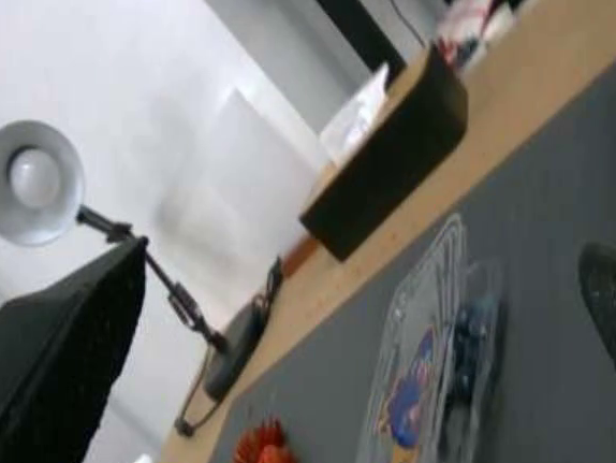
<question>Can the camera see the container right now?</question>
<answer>yes</answer>
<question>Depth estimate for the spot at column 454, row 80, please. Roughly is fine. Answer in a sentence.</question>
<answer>From where the picture was taken, the spot at column 454, row 80 is about 660 mm away.</answer>
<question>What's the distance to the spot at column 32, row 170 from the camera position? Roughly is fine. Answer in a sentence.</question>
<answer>Measured from the camera, the spot at column 32, row 170 is 679 mm away.</answer>
